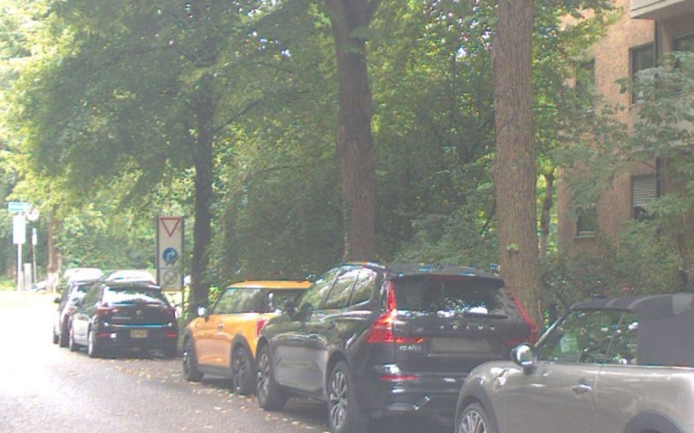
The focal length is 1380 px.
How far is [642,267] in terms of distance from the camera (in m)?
19.5

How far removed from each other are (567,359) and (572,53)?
60.9ft

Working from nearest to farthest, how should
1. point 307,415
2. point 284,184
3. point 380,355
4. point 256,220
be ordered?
1. point 380,355
2. point 307,415
3. point 256,220
4. point 284,184

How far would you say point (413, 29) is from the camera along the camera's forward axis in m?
26.0

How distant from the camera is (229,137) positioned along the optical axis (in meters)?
32.8

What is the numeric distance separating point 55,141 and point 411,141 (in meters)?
10.7

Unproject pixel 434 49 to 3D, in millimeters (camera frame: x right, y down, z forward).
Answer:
(1820, -3320, 28699)

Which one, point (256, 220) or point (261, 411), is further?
point (256, 220)

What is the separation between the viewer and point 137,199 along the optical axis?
3533 centimetres

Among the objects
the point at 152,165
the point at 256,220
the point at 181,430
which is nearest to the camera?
the point at 181,430

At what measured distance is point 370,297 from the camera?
12.6m

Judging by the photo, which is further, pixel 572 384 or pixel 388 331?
pixel 388 331

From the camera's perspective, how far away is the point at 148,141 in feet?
109

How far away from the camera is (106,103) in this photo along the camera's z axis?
33.0m

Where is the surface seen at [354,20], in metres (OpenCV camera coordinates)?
(0.13, -3.07, 22.68)

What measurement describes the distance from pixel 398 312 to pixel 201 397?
5.10 meters

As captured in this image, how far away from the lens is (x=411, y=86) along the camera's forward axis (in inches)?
1093

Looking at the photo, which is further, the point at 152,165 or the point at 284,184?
the point at 152,165

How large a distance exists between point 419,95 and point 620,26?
21.4 ft

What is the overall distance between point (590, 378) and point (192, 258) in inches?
993

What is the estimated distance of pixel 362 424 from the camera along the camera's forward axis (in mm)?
12899

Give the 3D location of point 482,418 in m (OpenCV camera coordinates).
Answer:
(1.02, 1.45, 10.28)

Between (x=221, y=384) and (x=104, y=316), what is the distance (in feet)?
26.8
